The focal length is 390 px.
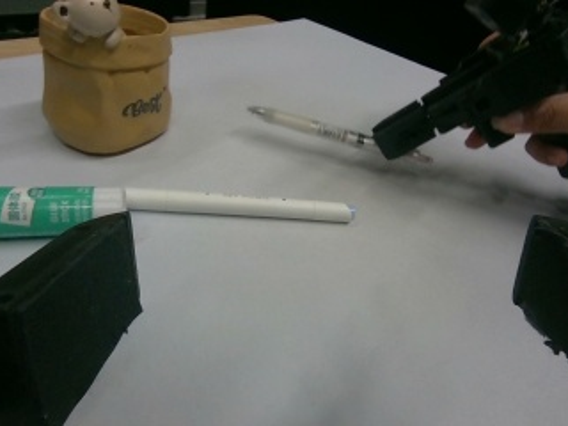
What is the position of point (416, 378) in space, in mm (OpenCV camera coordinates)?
(62, 77, 178)

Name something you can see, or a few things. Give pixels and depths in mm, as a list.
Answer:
- pen [304,123]: 296 mm

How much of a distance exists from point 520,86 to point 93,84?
256 mm

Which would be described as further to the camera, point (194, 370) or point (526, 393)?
point (526, 393)

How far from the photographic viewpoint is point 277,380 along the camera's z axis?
0.542ft

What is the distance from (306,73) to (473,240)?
0.942 feet

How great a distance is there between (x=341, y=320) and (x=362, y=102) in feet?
0.97

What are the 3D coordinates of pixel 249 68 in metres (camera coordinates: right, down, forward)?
(-0.039, -0.165, 0.439)

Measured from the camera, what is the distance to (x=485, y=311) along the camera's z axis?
21.9 centimetres

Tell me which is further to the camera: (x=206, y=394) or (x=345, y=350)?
(x=345, y=350)

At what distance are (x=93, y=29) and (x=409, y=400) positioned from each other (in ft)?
0.80

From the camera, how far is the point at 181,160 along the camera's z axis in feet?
0.91

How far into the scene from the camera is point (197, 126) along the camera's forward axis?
0.32m

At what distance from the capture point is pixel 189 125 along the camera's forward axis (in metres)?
0.32

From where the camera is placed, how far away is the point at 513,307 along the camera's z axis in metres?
0.23

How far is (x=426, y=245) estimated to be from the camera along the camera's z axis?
255mm

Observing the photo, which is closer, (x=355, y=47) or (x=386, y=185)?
(x=386, y=185)

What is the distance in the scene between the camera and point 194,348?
0.17m
